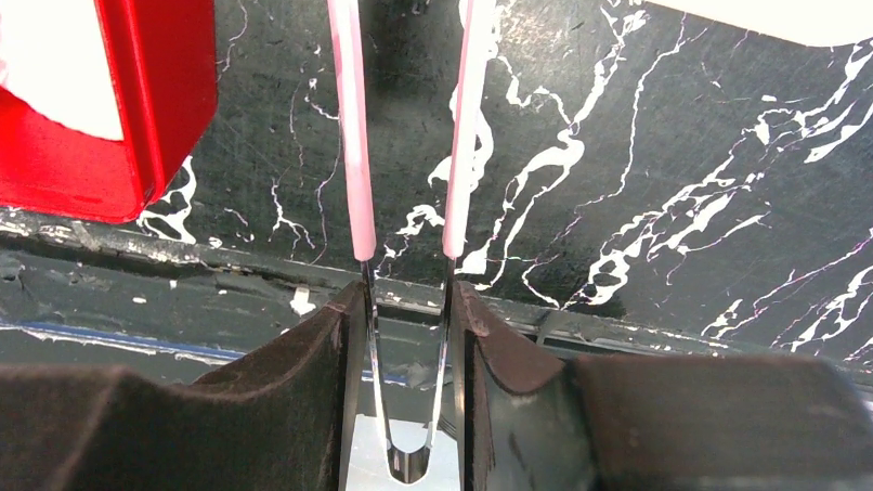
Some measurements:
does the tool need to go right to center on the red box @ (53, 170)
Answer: No.
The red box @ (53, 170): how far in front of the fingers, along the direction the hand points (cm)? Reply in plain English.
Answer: Roughly 3.7 centimeters ahead of the tips.
